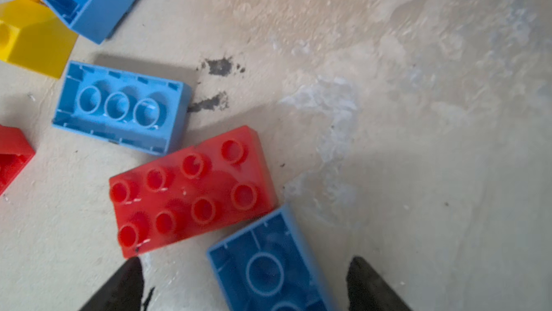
- Turning the photo 90 degrees so its left edge becomes the bottom, would the blue brick at column 124, row 108 be below or above the gripper?
- Below
- From the wrist camera's view, if the gripper slides left, is it moving away from or toward the blue brick at column 124, row 108?
- Toward
